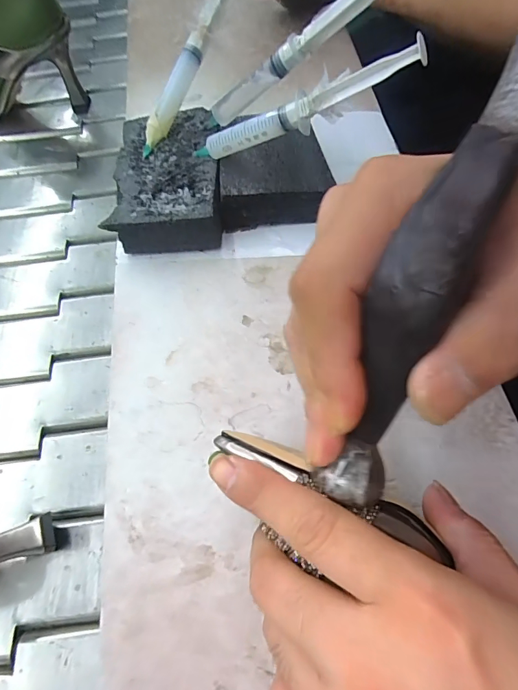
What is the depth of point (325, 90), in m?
0.258
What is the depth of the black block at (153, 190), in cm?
32.8
